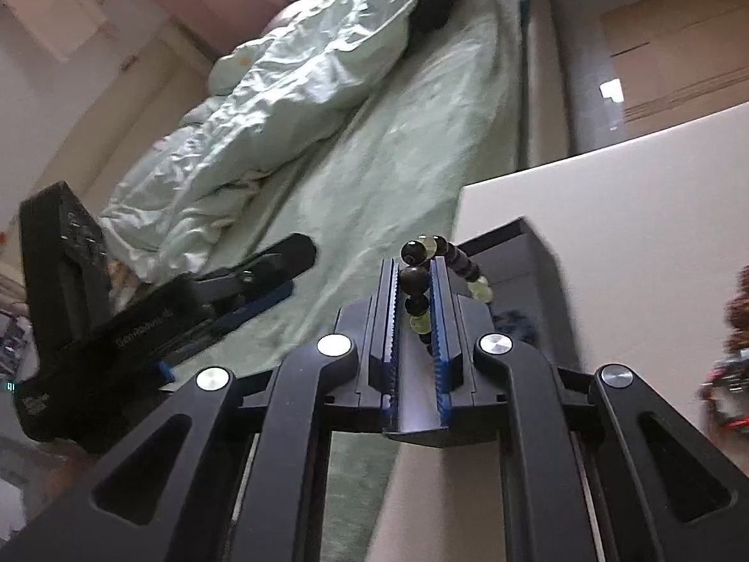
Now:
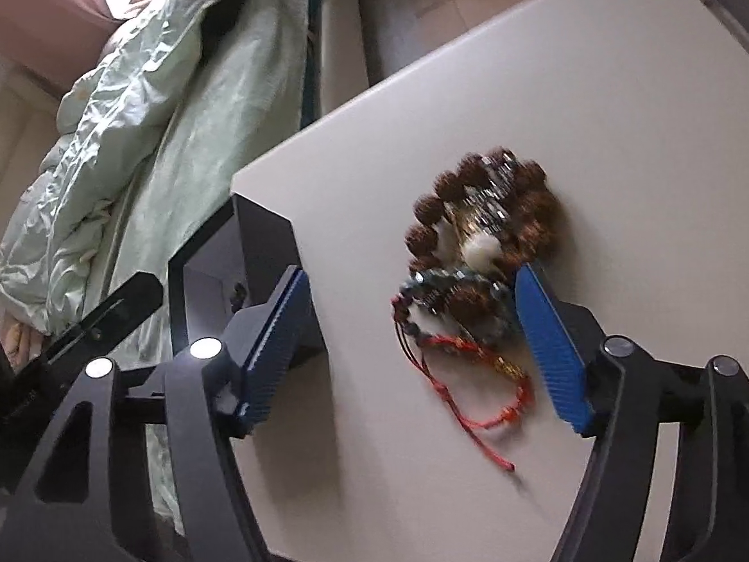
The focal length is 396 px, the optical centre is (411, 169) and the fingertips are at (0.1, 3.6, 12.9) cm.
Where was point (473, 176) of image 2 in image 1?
out of view
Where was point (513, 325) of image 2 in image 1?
out of view
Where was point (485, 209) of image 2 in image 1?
out of view
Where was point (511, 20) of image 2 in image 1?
out of view
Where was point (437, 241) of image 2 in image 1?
out of view
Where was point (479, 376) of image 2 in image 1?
out of view
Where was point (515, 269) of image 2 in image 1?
out of view
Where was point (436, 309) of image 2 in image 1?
[744, 388]
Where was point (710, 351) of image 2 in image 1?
out of view
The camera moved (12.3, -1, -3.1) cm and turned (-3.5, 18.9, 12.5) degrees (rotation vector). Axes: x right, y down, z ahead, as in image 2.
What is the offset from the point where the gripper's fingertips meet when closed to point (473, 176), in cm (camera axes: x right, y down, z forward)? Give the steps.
Same point in image 1: out of view, so can't triangulate
Depth ≈ 22.1 cm
Right of the camera = (x - centre x) · depth / focal length = (473 - 411) · 22.1 / 396 = 3.5 cm
Down from the camera = (y - centre y) · depth / focal length = (176 - 169) · 22.1 / 396 = 0.4 cm
From the fingertips = (right, down, depth) - fingertips = (3.5, 0.4, 22.1) - (0.1, 3.6, 12.9) = (3.4, -3.2, 9.2) cm
Is that point where the fingertips would close? no
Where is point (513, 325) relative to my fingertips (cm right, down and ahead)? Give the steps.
Same point in image 1: out of view, so can't triangulate
Depth ≈ 17.6 cm
Right of the camera ≈ 4.9 cm
Down from the camera ≈ 7.5 cm
From the fingertips = (right, down, depth) - fingertips = (4.9, 7.5, 17.6) - (0.1, 3.6, 12.9) = (4.8, 3.9, 4.7) cm
Is that point where the fingertips would close? no
